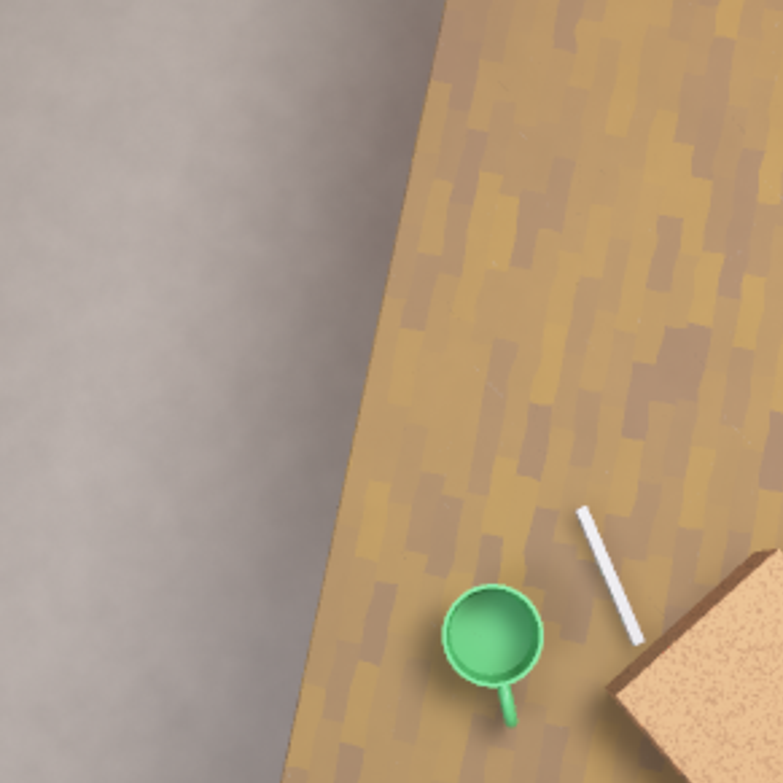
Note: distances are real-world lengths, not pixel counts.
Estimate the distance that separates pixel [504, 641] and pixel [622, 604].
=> Approx. 3.9 in
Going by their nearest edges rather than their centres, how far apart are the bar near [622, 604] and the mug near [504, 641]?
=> Approx. 2.5 in
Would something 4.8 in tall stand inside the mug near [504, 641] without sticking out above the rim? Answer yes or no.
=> No
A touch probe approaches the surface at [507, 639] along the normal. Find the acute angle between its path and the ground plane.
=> Approx. 90 deg
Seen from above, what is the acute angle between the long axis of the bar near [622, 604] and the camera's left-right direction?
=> Approx. 68 deg
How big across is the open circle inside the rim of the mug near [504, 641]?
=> Approx. 2.8 in
